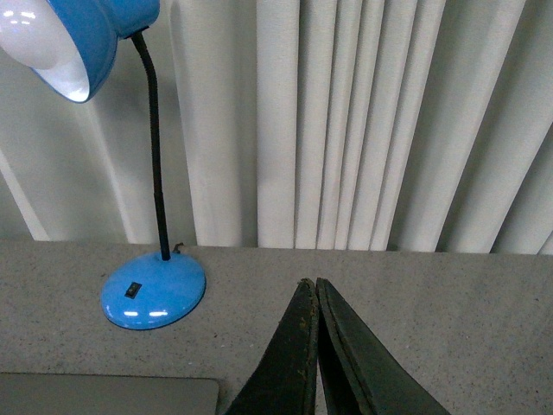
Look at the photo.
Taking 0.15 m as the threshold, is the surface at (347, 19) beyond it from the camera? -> yep
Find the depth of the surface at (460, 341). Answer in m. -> 0.417
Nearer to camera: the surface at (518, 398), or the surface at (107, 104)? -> surface at (518, 398)
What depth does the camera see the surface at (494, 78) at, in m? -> 0.396
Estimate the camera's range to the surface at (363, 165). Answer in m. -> 0.473
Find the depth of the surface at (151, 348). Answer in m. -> 0.403
